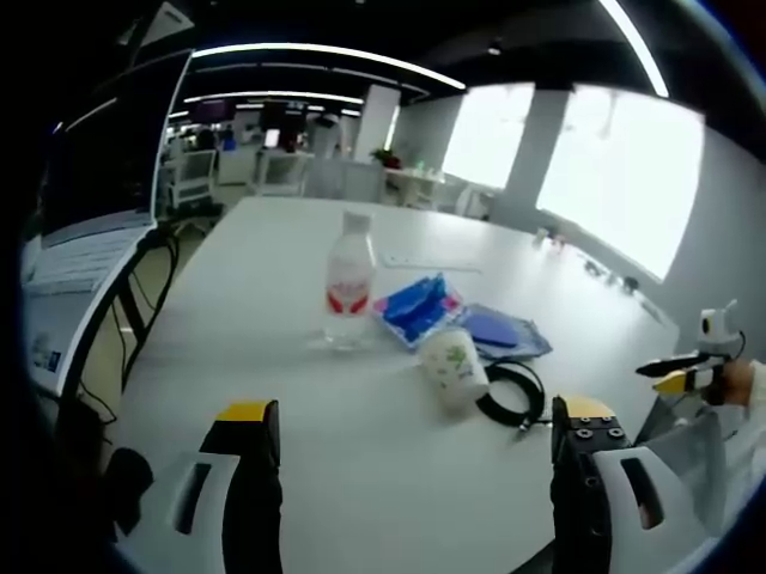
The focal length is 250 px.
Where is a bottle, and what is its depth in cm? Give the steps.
Pixel: (348, 282)
Edge pixels: (327, 277), (370, 284)
Span in pixels = sqrt((370 - 327)^2 + (284 - 277)^2) = 44 px
Real span: about 4.9 cm
Depth = focal length * real span / span in pixels = 250 * 4.9 / 44 = 27.8 cm
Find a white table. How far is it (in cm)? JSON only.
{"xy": [359, 478], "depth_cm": 18.4}
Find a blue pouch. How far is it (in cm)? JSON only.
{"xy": [419, 307], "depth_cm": 38.4}
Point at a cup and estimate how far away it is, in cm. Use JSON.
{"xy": [453, 362], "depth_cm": 27.4}
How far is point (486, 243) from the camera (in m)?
0.953
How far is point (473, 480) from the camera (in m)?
0.201
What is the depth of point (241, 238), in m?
0.522
